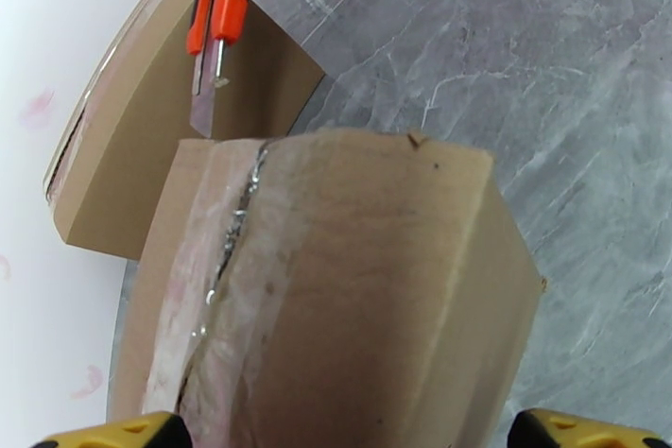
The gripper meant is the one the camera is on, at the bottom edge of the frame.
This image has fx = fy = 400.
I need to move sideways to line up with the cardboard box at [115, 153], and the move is 0.172 m to the left.
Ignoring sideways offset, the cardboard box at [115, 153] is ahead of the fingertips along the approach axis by 0.187 m.
